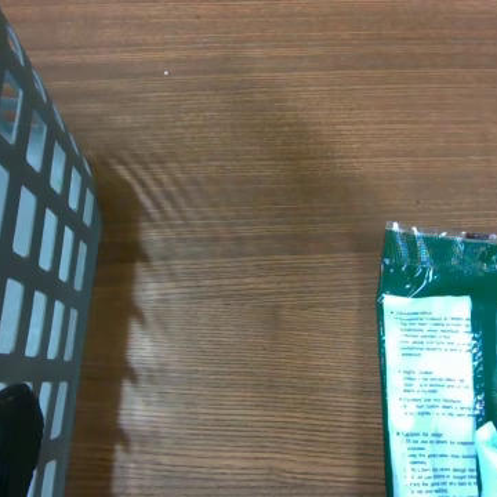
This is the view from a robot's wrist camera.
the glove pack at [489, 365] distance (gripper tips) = 20.8 centimetres
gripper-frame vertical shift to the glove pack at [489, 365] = down by 10.2 centimetres
